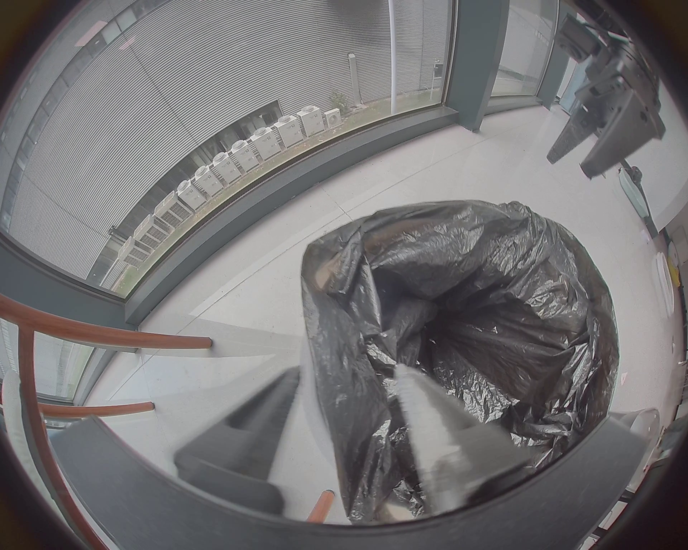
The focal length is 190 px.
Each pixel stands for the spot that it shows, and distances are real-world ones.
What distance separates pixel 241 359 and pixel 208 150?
485mm

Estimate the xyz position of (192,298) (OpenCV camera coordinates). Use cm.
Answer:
(-41.0, 6.3, 41.9)

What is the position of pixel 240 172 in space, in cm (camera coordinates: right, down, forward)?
(-26.8, -27.0, 41.1)

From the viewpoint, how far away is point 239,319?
0.382 m

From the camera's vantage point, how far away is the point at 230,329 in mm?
376

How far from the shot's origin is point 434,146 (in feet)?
1.646

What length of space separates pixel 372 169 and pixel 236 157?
36.7 cm

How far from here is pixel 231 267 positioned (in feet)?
1.424

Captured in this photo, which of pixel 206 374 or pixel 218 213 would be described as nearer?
pixel 206 374

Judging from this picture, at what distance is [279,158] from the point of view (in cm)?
44.8

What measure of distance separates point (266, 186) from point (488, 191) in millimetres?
619

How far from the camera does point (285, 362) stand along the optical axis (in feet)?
1.116

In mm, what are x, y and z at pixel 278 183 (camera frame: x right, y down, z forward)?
(-172, -245, 447)

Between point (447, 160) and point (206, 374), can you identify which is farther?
point (447, 160)

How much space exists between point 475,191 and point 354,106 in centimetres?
42.6

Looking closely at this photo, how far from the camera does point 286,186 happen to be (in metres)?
0.445

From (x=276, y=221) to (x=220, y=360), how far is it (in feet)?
1.211

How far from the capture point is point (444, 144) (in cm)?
50.2

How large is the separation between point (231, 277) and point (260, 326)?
0.511 feet

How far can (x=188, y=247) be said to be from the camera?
0.419 meters
